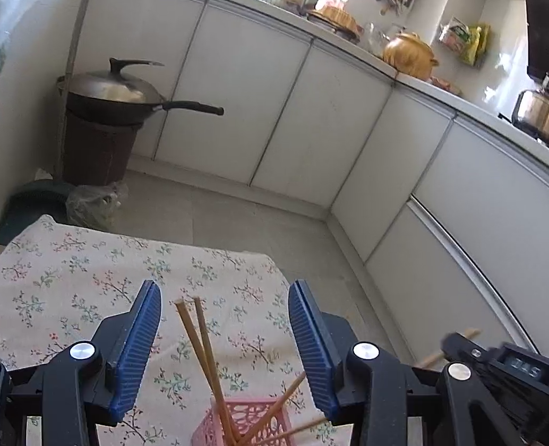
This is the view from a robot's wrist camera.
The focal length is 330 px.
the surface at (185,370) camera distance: 38 centimetres
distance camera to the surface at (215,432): 24 centimetres
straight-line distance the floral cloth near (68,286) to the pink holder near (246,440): 31 centimetres
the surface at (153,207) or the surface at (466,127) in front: The surface at (466,127)
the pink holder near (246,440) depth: 28 centimetres
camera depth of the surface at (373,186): 126 centimetres
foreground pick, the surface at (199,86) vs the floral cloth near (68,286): The floral cloth near (68,286)
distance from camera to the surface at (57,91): 85 centimetres
